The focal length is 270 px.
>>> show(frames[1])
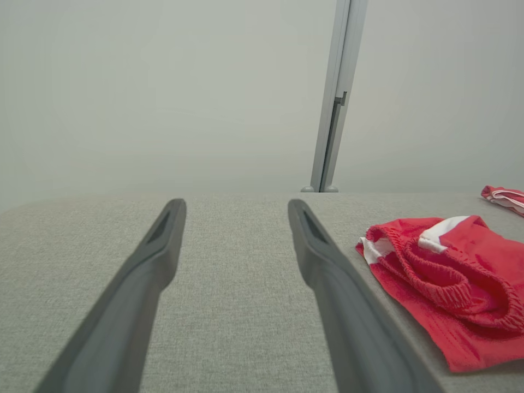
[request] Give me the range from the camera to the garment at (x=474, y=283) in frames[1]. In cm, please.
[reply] 22.5 centimeters.
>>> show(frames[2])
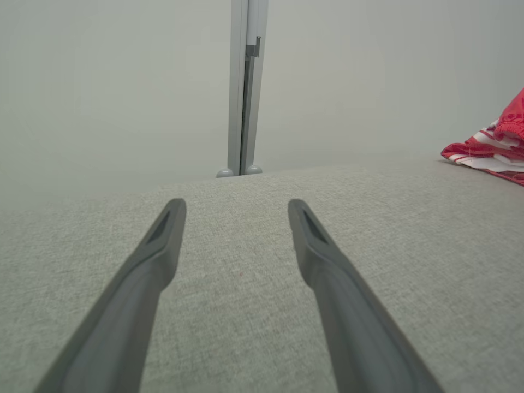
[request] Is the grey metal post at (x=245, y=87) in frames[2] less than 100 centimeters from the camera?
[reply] Yes.
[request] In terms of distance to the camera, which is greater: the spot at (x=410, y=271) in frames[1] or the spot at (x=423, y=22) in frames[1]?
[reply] The spot at (x=423, y=22) in frames[1].
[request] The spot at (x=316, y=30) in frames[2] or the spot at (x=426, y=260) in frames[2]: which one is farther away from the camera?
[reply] The spot at (x=316, y=30) in frames[2].
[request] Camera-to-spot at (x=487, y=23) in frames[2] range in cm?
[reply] 67.3 centimeters.
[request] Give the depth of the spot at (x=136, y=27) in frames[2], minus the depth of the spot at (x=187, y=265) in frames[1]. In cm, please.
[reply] 11.7 centimeters.
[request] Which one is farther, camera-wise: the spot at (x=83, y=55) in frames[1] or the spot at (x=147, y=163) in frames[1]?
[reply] The spot at (x=147, y=163) in frames[1].
